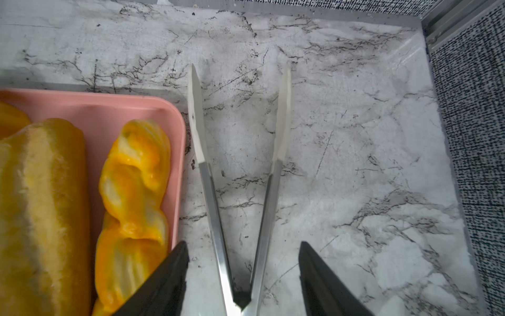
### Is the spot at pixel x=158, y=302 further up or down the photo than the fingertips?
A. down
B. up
A

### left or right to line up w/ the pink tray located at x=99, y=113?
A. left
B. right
A

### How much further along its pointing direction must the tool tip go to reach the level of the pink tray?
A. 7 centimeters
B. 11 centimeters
B

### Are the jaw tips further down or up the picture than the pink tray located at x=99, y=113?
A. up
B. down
B

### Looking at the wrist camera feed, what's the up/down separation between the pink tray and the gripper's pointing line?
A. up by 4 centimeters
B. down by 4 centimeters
A

